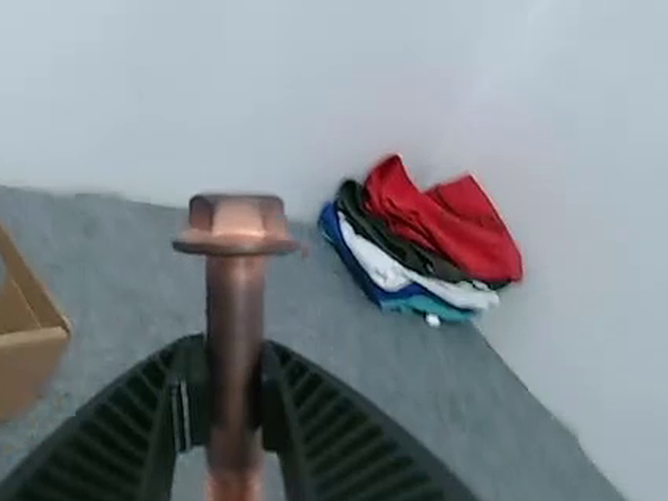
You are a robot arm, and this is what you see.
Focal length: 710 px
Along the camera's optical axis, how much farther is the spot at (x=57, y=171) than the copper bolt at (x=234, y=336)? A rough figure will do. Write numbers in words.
Forty-three centimetres
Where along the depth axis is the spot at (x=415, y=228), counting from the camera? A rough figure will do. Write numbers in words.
Seventy-three centimetres
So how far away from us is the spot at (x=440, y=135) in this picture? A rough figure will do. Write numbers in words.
Eighty-two centimetres
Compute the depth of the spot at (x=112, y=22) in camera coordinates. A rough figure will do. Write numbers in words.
Fifty centimetres
